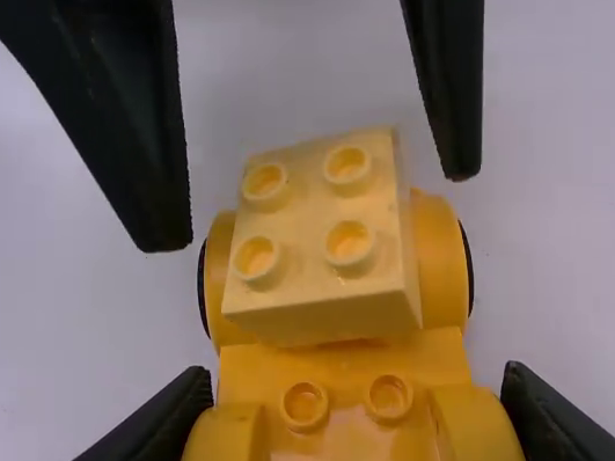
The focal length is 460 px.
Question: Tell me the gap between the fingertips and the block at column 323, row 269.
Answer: 1.3 inches.

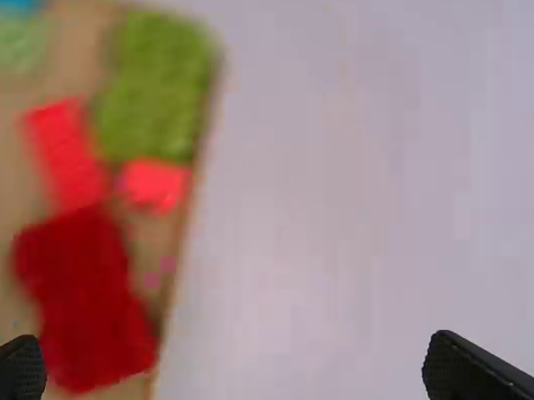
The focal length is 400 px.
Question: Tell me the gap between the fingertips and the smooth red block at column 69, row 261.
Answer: 6.1 inches.

